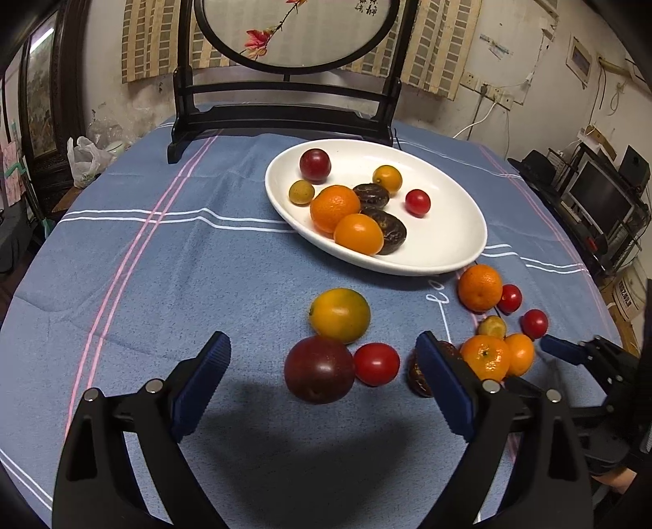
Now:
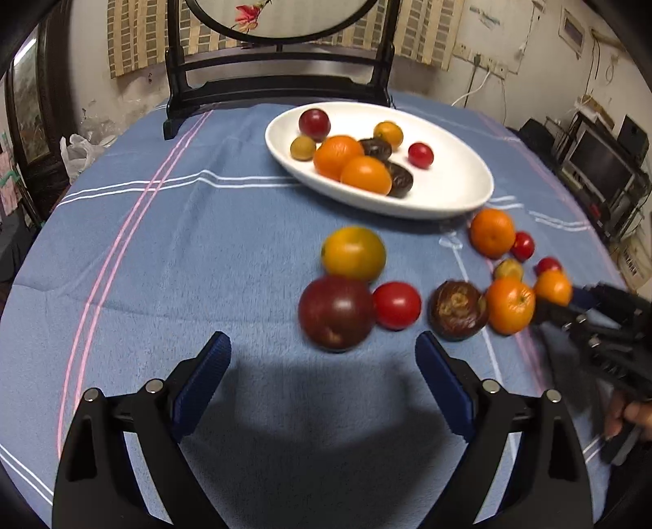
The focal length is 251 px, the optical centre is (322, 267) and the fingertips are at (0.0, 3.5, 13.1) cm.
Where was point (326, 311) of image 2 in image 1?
[309, 374]
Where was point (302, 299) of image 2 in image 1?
[288, 360]
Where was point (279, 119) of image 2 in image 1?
[280, 158]
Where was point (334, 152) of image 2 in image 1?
[330, 205]
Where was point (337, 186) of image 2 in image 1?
[330, 243]
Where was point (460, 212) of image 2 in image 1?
[449, 270]
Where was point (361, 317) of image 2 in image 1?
[339, 378]
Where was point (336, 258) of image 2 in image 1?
[322, 320]
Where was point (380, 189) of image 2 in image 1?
[371, 248]
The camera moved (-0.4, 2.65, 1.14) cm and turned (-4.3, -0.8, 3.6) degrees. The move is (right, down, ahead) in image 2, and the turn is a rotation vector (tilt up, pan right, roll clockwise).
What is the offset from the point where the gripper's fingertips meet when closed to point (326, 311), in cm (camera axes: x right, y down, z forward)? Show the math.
Same point in image 1: (309, 374)
Lens distortion: too large to triangulate
Estimated depth ≈ 11.6 cm
Right of the camera = (x - centre x) · depth / focal length = (326 - 322) · 11.6 / 251 = 0.2 cm
Down from the camera = (y - centre y) · depth / focal length = (311 - 267) · 11.6 / 251 = 2.0 cm
From the fingertips = (right, down, depth) - fingertips = (0.2, 2.0, 11.6) - (0.0, 3.5, 13.1) = (0.2, -1.5, -1.5) cm
Would the fingertips close on that exact spot? maybe
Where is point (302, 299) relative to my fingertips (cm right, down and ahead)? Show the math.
Same point in image 1: (288, 360)
Lens distortion: too large to triangulate
Estimated depth ≈ 12.6 cm
Right of the camera = (x - centre x) · depth / focal length = (302 - 322) · 12.6 / 251 = -1.0 cm
Down from the camera = (y - centre y) · depth / focal length = (299 - 267) · 12.6 / 251 = 1.6 cm
From the fingertips = (right, down, depth) - fingertips = (-1.0, 1.6, 12.6) - (0.0, 3.5, 13.1) = (-1.0, -1.9, -0.5) cm
Would the fingertips close on that exact spot? no
